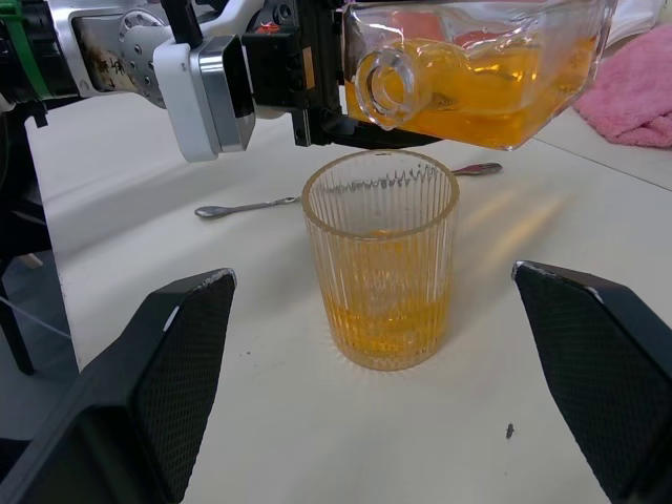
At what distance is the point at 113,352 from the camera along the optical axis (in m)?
0.063

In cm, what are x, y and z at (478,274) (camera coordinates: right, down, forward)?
(8.7, 1.7, 25.5)

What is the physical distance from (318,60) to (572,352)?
0.167 meters

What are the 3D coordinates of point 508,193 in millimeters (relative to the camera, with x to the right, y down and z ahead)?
(129, -40, 312)

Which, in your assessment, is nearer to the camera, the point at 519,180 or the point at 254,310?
the point at 254,310

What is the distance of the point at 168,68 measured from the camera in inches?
5.99

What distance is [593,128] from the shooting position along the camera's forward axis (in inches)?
14.47

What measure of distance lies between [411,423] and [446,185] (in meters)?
0.110

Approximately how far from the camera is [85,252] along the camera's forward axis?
1.032ft

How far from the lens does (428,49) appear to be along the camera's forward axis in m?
0.155

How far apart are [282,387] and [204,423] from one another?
13.8 cm

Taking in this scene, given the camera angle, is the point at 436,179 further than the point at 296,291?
No

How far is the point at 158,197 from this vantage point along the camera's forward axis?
0.363m

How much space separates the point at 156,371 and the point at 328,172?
0.456 feet

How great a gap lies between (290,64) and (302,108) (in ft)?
0.069

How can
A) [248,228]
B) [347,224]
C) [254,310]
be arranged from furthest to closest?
1. [248,228]
2. [254,310]
3. [347,224]

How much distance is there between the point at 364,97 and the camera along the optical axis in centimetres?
16.7

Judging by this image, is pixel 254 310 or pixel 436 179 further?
pixel 254 310

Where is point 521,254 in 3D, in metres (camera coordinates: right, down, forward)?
(0.117, 0.005, 0.263)

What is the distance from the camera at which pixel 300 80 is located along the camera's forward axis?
0.188m

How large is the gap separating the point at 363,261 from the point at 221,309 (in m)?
0.082

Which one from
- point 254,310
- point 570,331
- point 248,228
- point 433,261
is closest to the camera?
point 570,331

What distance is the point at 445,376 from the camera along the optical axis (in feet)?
0.682
